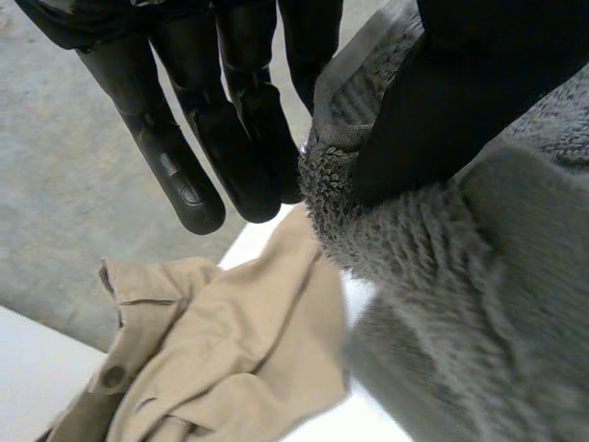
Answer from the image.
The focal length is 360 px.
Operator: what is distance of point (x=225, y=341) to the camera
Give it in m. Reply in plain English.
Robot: The estimated depth of point (x=225, y=341) from the camera is 0.293 meters.
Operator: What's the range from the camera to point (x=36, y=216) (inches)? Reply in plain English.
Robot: Along the camera's viewing axis, point (x=36, y=216) is 19.7 inches out.
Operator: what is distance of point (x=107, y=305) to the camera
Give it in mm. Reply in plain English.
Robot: In this image, the depth of point (x=107, y=305) is roughly 549 millimeters.
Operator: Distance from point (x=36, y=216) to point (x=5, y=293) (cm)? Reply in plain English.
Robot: The direct distance between point (x=5, y=293) and point (x=36, y=216) works out to 11.7 centimeters.
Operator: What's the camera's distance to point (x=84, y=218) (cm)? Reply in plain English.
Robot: From the viewpoint of this photo, point (x=84, y=218) is 51.9 centimeters away.
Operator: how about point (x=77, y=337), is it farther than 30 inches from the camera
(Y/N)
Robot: N
